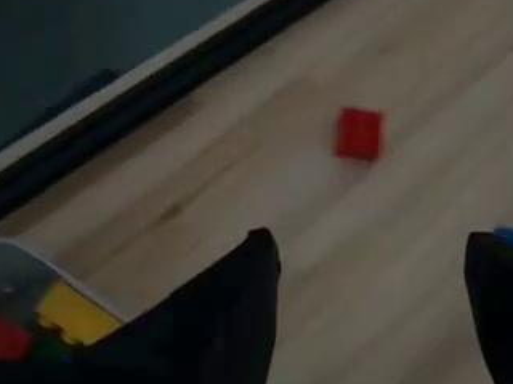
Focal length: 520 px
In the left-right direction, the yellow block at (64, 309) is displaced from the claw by 15.7 cm to the left.
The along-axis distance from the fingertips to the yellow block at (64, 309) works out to 14.4 cm.
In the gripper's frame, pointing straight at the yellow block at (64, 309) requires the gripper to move down.
